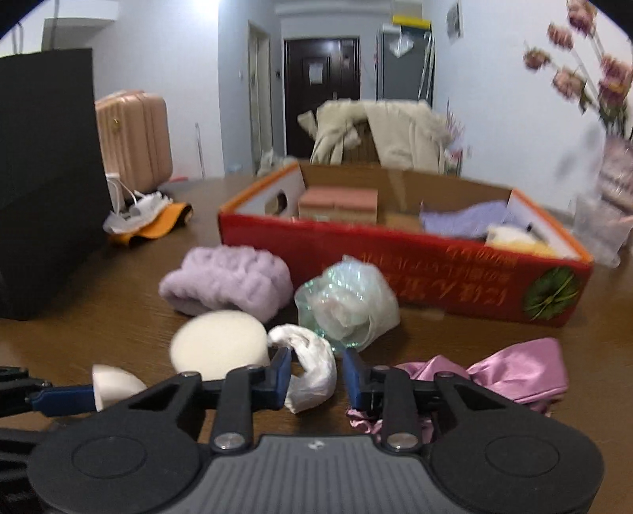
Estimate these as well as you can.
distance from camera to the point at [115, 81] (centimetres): 202
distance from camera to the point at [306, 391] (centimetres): 15
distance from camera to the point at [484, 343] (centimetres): 20
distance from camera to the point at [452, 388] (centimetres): 8
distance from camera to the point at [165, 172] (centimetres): 57
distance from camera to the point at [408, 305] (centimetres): 24
